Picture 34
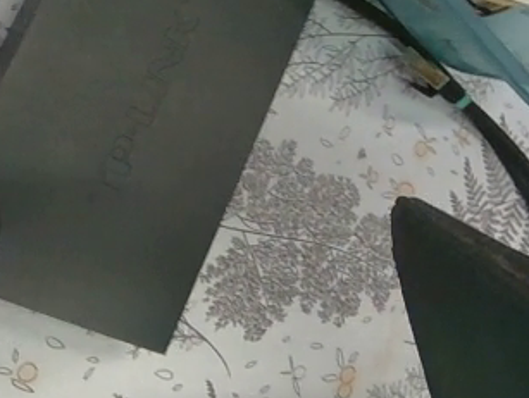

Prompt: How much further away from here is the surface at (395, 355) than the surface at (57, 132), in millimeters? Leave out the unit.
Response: 147

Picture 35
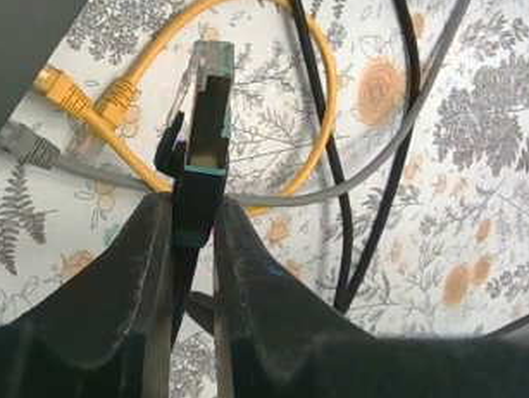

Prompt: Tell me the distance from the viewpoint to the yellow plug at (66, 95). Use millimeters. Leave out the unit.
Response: 281

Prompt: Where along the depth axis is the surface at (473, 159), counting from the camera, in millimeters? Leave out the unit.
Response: 570

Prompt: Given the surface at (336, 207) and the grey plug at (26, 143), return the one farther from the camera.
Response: surface at (336, 207)

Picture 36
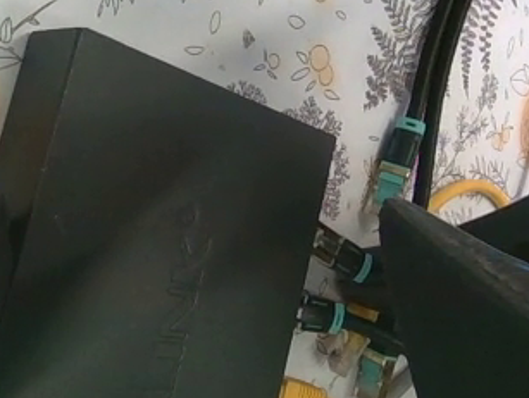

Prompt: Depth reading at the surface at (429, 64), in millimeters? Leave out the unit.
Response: 287

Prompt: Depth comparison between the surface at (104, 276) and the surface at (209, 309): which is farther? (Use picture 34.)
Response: surface at (209, 309)

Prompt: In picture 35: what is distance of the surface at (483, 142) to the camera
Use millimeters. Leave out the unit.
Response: 577

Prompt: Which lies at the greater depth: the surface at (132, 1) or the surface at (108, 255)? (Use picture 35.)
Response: surface at (132, 1)

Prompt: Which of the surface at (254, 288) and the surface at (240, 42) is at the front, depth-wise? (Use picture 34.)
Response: surface at (240, 42)

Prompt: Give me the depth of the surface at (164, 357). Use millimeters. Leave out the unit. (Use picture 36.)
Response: 171

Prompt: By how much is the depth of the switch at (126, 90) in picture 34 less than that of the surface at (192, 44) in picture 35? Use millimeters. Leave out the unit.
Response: 111

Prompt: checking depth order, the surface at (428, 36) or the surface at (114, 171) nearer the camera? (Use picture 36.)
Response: surface at (114, 171)

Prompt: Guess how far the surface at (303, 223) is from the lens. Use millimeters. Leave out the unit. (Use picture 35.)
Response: 442

